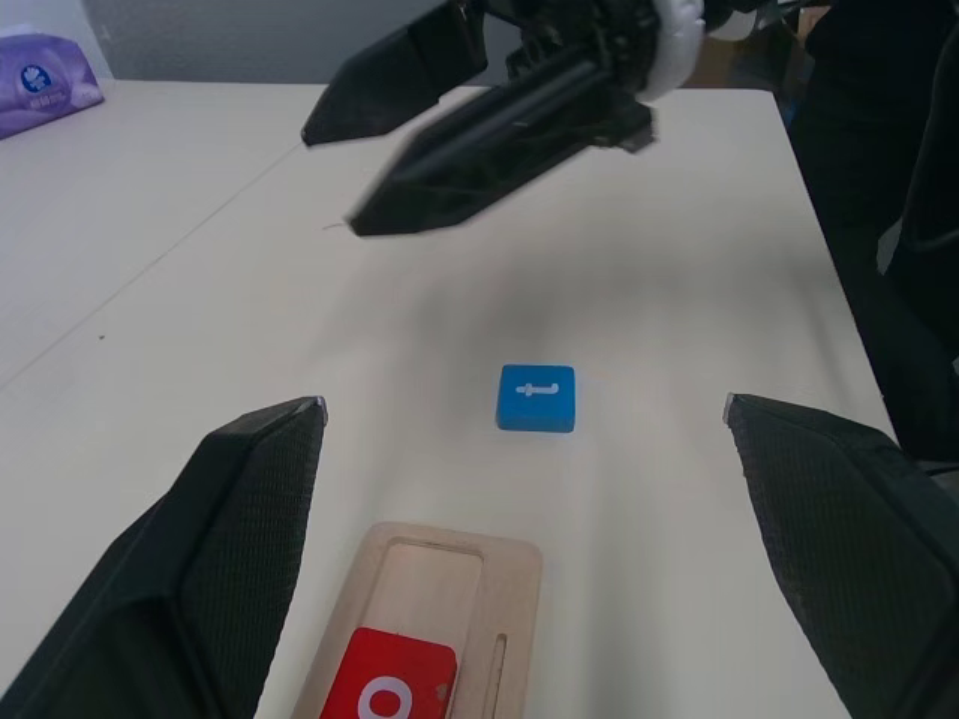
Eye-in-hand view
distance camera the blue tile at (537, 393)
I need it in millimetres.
Its depth is about 266 mm.
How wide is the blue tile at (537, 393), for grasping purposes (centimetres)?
3.4 cm
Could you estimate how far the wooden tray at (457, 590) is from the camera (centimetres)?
Its depth is about 20.3 cm.
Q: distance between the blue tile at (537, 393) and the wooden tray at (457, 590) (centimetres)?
Just about 9.7 cm.
